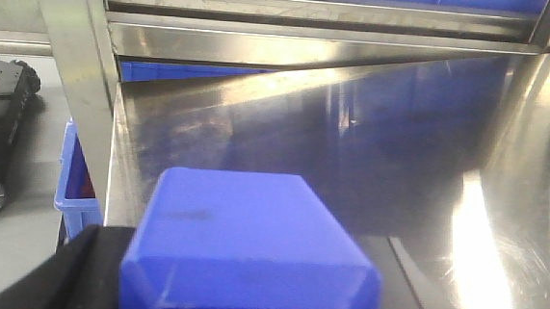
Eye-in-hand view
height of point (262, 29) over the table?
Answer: Its height is 4.6 centimeters.
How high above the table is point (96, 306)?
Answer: It's 23.5 centimeters up.
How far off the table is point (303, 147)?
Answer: Its height is 0.0 centimeters.
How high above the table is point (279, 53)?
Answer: It's 2.1 centimeters up.
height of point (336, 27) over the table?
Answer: It's 3.2 centimeters up.
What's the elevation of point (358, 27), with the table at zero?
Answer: Its height is 3.0 centimeters.
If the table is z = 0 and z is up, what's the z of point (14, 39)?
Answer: Its height is 3.4 centimeters.
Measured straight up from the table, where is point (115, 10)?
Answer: Its height is 7.0 centimeters.
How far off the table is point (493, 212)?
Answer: It's 0.0 centimeters up.
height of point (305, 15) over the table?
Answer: Its height is 5.0 centimeters.
